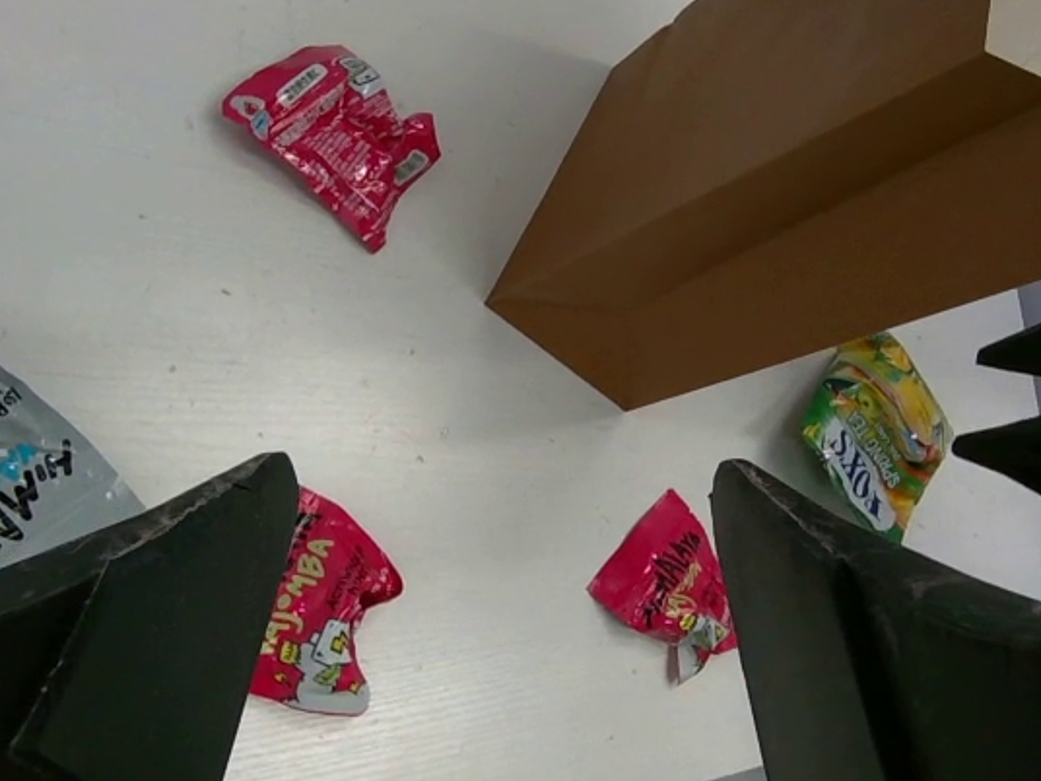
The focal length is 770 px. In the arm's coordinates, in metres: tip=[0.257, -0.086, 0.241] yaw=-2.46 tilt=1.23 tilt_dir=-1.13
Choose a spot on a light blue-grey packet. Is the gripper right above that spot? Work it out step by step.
Light blue-grey packet: at (18, 486)
Spot straight below the gripper: (231, 540)
Error right in the image ~ -0.082 m
Error up in the image ~ 0.016 m
Image right, in the arm's axes = (cos(yaw), sin(yaw)) = (cos(-2.46), sin(-2.46)) = (-0.777, -0.630)
Image up, in the arm's axes = (-sin(yaw), cos(yaw)) = (0.630, -0.777)
Move = error right * image right + error up * image up = -0.082 * (-0.777, -0.630) + 0.016 * (0.630, -0.777) = (0.074, 0.039) m
New position = tip + move = (0.257, -0.086) + (0.074, 0.039) = (0.331, -0.047) m
Distance to move = sqrt(0.074**2 + 0.039**2) = 0.084 m
Lined up (within 0.02 m)? 0.084 >= 0.02, so no
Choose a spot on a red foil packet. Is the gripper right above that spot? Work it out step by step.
Red foil packet: at (340, 574)
Spot straight below the gripper: (231, 540)
Error right in the image ~ 0.042 m
Error up in the image ~ -0.013 m
Image right, in the arm's axes = (cos(yaw), sin(yaw)) = (cos(-2.46), sin(-2.46)) = (-0.777, -0.630)
Image up, in the arm's axes = (-sin(yaw), cos(yaw)) = (0.630, -0.777)
Move = error right * image right + error up * image up = 0.042 * (-0.777, -0.630) + (-0.013) * (0.630, -0.777) = (-0.041, -0.016) m
New position = tip + move = (0.257, -0.086) + (-0.041, -0.016) = (0.216, -0.102) m
Distance to move = sqrt((-0.041)**2 + (-0.016)**2) = 0.044 m
Lined up (within 0.02 m)? 0.044 >= 0.02, so no
